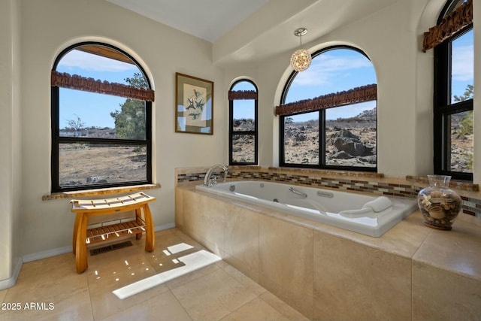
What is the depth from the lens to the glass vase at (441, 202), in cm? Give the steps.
Opposite edges: (439, 175), (439, 229)
Physical size across the line of sight ≈ 33.1 cm
Size in the image = 229 − 175 = 54 px
Focal length ≈ 200 px
Distance from the camera = focal length × physical size ÷ size in the image = 200 × 33.1 ÷ 54 = 122.6 cm
